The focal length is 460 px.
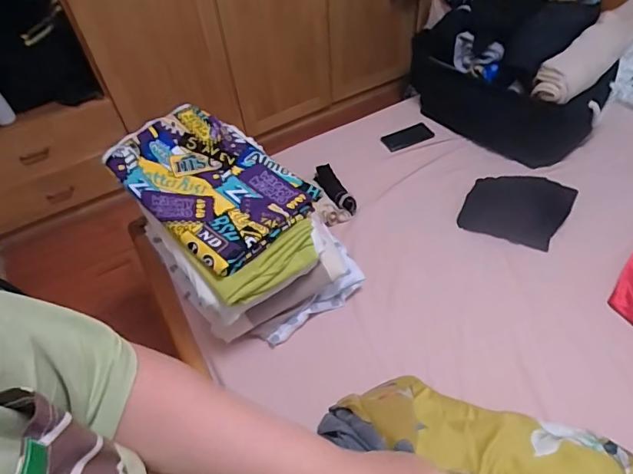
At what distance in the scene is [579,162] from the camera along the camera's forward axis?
1303mm

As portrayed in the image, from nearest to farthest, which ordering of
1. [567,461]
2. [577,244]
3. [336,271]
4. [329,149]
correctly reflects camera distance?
[567,461]
[336,271]
[577,244]
[329,149]

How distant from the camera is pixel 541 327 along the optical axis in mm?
1102

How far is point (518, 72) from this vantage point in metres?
1.218

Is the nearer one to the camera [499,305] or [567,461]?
[567,461]

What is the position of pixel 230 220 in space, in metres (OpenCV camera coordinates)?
(-0.164, -0.031, 0.865)

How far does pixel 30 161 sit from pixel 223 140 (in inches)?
41.38

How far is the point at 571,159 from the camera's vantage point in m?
1.306

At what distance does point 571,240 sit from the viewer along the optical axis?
3.646 feet

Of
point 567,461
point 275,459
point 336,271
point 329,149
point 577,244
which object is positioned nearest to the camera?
point 275,459

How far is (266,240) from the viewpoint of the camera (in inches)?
33.98

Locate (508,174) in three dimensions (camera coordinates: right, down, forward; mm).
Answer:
(525, -171, 1247)

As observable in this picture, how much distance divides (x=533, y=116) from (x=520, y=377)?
68.9 cm

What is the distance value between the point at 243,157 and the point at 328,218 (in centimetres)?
31.9

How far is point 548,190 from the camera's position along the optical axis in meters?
1.150

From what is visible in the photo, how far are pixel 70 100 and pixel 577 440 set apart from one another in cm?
174.4

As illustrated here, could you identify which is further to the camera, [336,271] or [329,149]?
[329,149]

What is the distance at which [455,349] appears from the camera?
1115 mm

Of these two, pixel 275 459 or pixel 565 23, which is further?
pixel 565 23

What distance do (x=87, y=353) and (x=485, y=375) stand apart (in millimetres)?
994

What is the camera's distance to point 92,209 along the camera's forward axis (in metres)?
1.965

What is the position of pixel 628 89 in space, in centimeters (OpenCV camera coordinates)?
(97.7, -46.3, 143.0)

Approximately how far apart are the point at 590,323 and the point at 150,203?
3.380ft
